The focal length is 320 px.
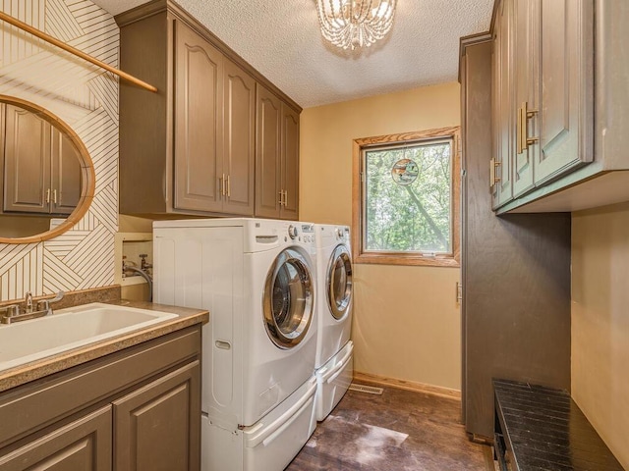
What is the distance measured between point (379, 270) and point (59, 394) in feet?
7.16

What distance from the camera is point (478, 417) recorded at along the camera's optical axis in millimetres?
1817

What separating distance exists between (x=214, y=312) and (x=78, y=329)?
0.59 m

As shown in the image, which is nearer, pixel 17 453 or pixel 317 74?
pixel 17 453

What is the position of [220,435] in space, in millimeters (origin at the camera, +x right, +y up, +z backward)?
(-429, -913, -1462)

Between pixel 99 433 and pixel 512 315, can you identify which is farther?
pixel 512 315

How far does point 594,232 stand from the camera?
4.61 ft

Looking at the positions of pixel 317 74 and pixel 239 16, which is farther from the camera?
pixel 317 74

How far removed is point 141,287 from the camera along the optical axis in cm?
192

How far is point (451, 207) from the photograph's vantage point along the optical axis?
2488 mm

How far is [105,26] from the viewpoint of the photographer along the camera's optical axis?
170 cm

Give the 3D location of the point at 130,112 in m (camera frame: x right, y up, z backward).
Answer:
(-1.00, 0.67, -1.73)

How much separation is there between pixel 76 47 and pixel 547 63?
6.51 feet

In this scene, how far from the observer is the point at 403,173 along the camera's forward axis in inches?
105

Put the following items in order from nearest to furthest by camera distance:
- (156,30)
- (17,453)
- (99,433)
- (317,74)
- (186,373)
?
(17,453), (99,433), (186,373), (156,30), (317,74)

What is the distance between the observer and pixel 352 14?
137 centimetres

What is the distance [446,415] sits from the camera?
2174mm

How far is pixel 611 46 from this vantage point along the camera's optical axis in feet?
1.72

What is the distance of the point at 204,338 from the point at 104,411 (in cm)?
51

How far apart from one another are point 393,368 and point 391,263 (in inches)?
33.9

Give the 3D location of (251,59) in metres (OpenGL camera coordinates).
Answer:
(-0.42, 1.18, -2.14)

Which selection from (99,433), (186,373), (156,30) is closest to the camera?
(99,433)

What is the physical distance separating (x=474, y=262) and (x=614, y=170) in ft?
4.50
